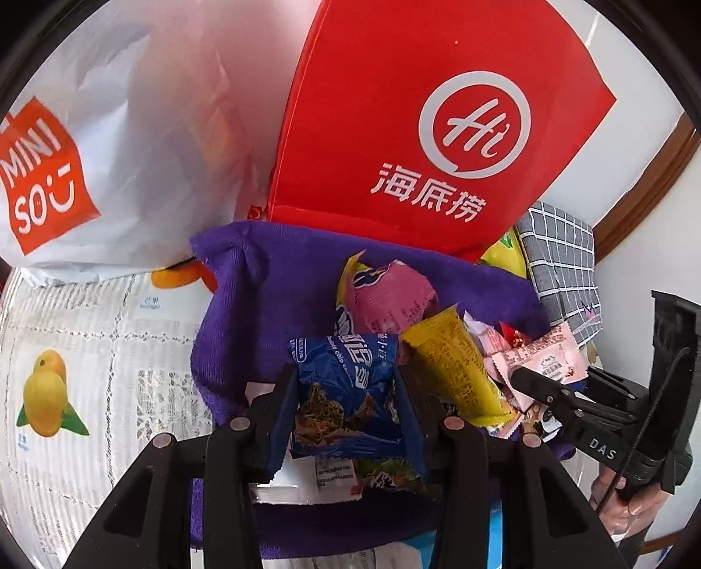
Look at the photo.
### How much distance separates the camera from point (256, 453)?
6.7 centimetres

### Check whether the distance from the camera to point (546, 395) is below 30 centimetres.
yes

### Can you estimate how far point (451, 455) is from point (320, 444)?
6.0 centimetres

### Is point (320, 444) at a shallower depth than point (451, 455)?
no

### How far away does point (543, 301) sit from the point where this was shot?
26.6 centimetres

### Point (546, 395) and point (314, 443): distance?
15.9 centimetres

